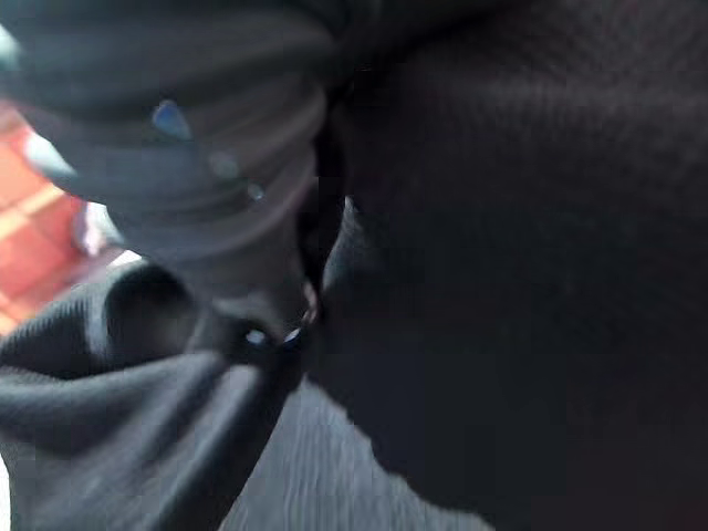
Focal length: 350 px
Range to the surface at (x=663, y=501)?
0.069 metres, roughly.
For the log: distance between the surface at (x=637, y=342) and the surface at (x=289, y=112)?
Best guess: 0.079 metres.
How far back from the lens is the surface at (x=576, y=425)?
It's roughly 0.076 metres from the lens.
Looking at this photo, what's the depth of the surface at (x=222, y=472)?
It's roughly 0.082 metres from the lens.
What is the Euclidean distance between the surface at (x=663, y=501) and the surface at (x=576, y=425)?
Estimated: 0.020 metres.
